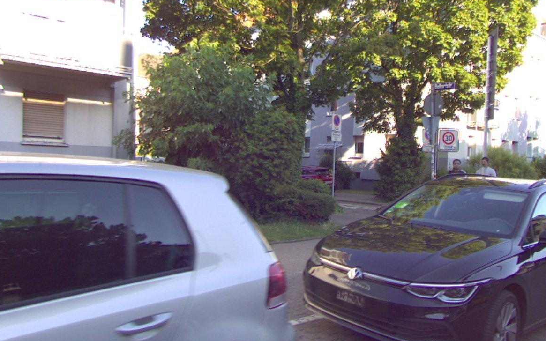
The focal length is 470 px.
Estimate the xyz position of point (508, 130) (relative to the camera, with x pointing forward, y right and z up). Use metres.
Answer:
(29.18, 14.72, 2.41)

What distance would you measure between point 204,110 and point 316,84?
583cm

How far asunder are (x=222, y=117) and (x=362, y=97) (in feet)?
49.3

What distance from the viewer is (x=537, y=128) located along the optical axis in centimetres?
3289

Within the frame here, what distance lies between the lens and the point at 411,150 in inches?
800

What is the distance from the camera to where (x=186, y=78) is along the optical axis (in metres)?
11.5

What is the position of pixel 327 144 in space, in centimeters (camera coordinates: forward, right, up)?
(3168, 371, 166)

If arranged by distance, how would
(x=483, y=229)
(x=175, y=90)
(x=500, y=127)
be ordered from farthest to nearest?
1. (x=500, y=127)
2. (x=175, y=90)
3. (x=483, y=229)

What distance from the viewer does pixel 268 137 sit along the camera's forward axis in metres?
10.1

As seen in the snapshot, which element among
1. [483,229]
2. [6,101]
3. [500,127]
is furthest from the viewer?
[500,127]

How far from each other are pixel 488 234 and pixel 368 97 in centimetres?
2087

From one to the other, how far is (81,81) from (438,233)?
11520 mm

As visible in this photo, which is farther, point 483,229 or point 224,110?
point 224,110

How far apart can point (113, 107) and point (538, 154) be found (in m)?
30.2

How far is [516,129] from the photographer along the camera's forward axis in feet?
98.3

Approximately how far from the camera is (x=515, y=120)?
1168 inches

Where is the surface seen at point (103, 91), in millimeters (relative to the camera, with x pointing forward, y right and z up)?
(13323, -4839, 2184)

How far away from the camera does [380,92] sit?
78.9 ft

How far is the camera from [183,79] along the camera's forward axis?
10.7 m

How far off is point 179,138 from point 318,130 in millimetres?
23184

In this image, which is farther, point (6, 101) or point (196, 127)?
point (6, 101)

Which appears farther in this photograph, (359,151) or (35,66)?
(359,151)

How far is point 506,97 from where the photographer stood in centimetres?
2925
